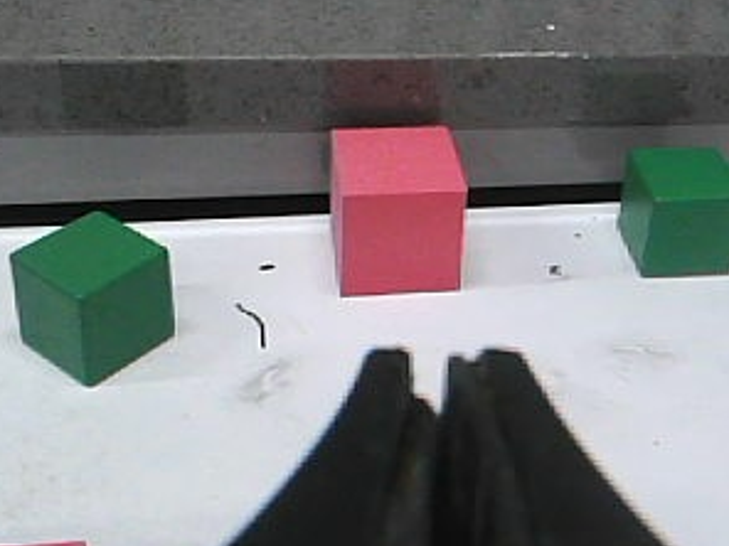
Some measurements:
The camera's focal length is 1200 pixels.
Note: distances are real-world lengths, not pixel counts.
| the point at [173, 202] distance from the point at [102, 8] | 108 mm. |
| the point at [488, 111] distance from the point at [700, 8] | 144 mm. |
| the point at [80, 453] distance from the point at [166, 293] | 80 mm. |
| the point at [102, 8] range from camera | 634 mm. |
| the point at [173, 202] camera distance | 650 mm. |
